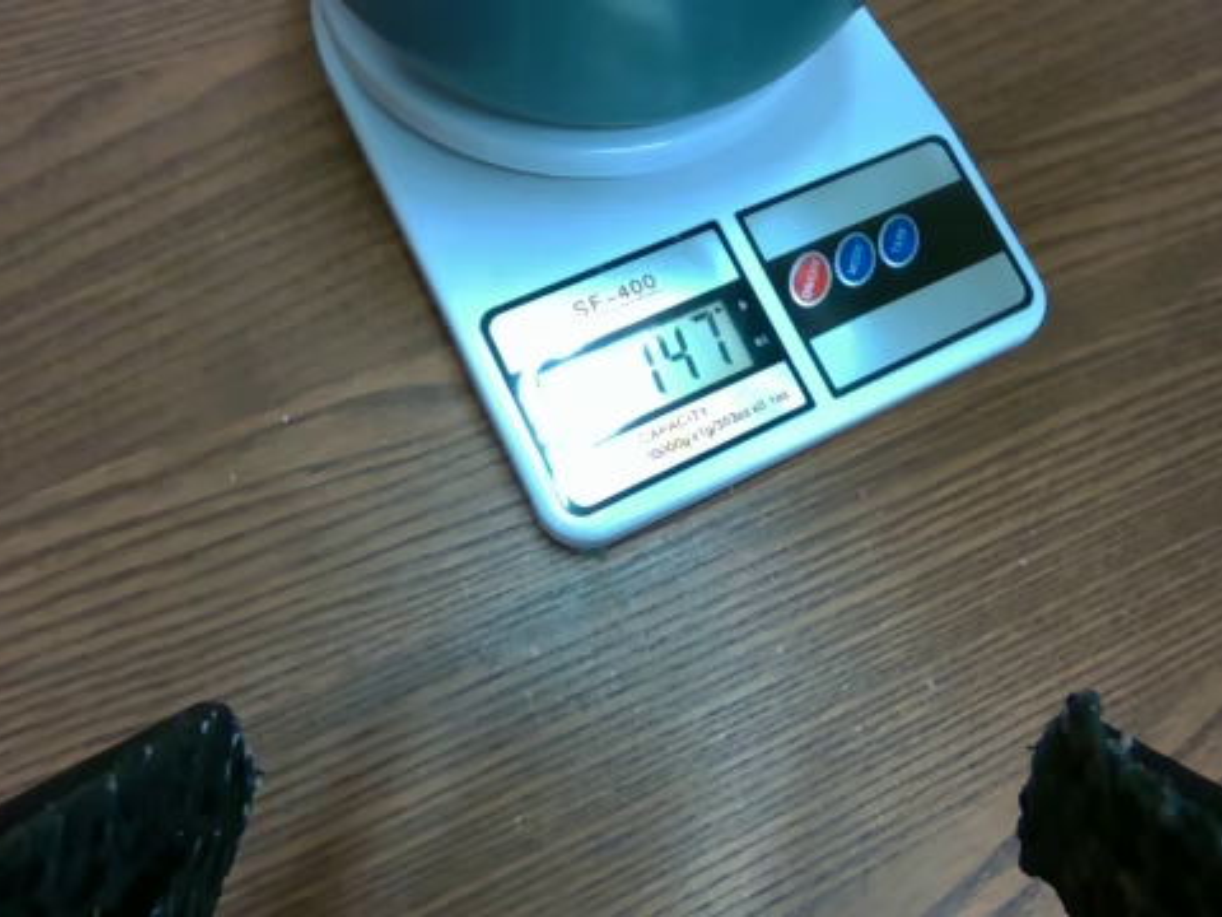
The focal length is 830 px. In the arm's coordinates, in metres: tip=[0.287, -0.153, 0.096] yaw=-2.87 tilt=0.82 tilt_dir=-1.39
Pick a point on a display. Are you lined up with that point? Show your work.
Display: pixel (609, 385)
Going straight down, the gripper lands at: (610, 760)
Gap right in the image ≈ -0.004 m
Gap up in the image ≈ 0.086 m
Image right, in the arm's axes = (cos(yaw), sin(yaw)) = (cos(-2.87), sin(-2.87)) = (-0.963, -0.268)
Image up, in the arm's axes = (-sin(yaw), cos(yaw)) = (0.268, -0.963)
Move = gap right × image right + gap up × image up = -0.004 × (-0.963, -0.268) + 0.086 × (0.268, -0.963) = (0.027, -0.082) m
New position = tip + move = (0.287, -0.153) + (0.027, -0.082) = (0.314, -0.235) m
Distance to move = √(0.027² + (-0.082)²) = 0.086 m
Lined up (within 0.02 m)? 0.086 ≥ 0.02, so no
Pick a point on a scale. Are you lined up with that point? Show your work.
Scale: pixel (721, 276)
Going straight down, the gripper lands at: (610, 760)
Gap right in the image ≈ 0.024 m
Gap up in the image ≈ 0.118 m
Image right, in the arm's axes = (cos(yaw), sin(yaw)) = (cos(-2.87), sin(-2.87)) = (-0.963, -0.268)
Image up, in the arm's axes = (-sin(yaw), cos(yaw)) = (0.268, -0.963)
Move = gap right × image right + gap up × image up = 0.024 × (-0.963, -0.268) + 0.118 × (0.268, -0.963) = (0.009, -0.120) m
New position = tip + move = (0.287, -0.153) + (0.009, -0.120) = (0.296, -0.273) m
Distance to move = √(0.009² + (-0.120)²) = 0.120 m
Lined up (within 0.02 m)? 0.120 ≥ 0.02, so no
